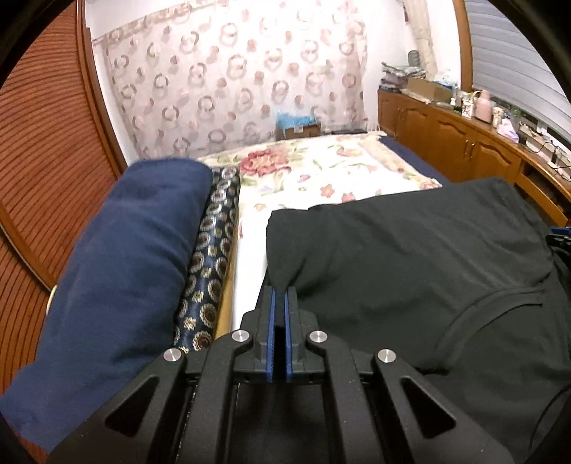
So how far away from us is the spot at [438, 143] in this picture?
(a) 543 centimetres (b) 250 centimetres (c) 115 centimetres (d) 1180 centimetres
c

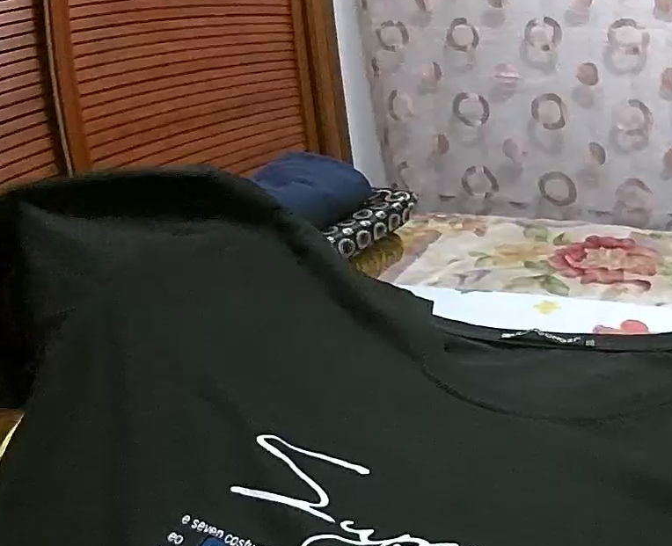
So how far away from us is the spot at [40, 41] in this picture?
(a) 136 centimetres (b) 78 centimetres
b

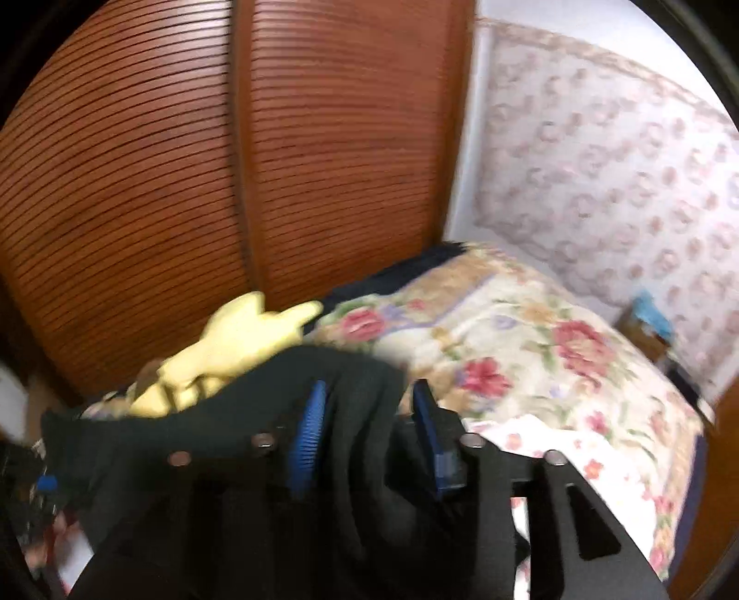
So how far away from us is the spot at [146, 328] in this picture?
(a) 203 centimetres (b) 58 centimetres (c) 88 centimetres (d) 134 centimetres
b

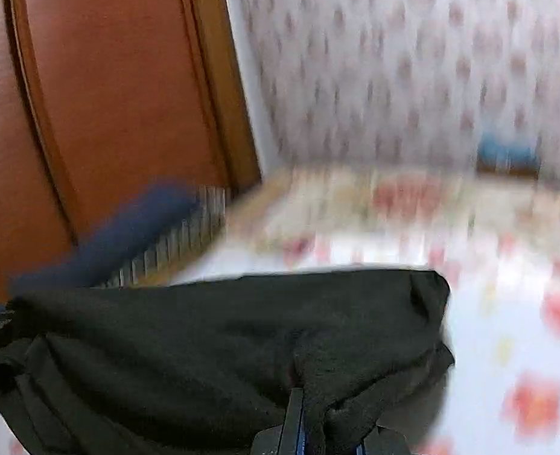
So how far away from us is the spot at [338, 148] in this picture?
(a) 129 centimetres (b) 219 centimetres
b

